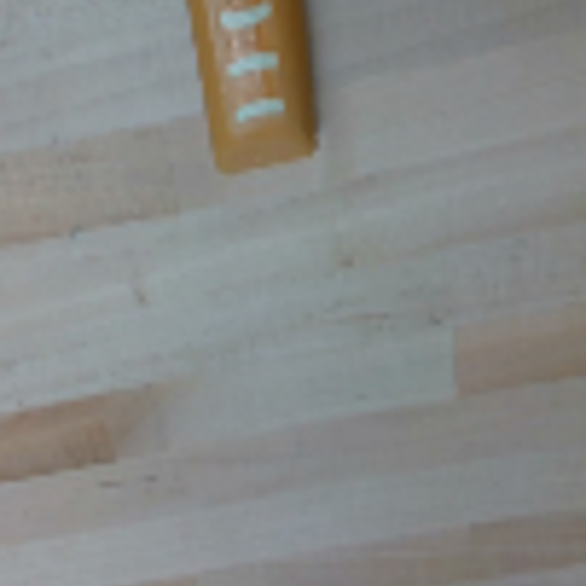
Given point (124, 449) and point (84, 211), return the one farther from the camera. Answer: Point (124, 449)
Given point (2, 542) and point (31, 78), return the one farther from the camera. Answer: Point (2, 542)
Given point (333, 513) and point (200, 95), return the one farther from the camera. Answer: Point (333, 513)
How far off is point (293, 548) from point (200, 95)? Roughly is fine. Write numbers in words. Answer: Twenty-one centimetres
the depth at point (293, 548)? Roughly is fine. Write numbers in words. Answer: Forty-three centimetres
